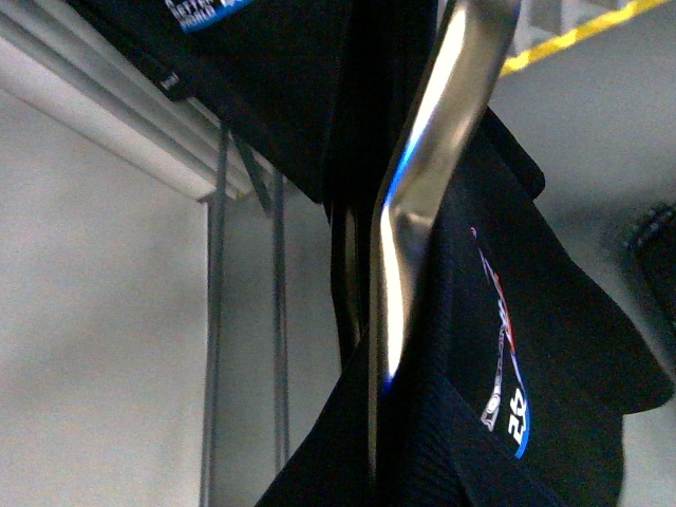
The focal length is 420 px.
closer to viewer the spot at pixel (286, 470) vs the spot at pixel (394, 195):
The spot at pixel (286, 470)
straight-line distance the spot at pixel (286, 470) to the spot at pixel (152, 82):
80 centimetres
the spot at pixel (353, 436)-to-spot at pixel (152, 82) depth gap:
66 centimetres
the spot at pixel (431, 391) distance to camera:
7 centimetres
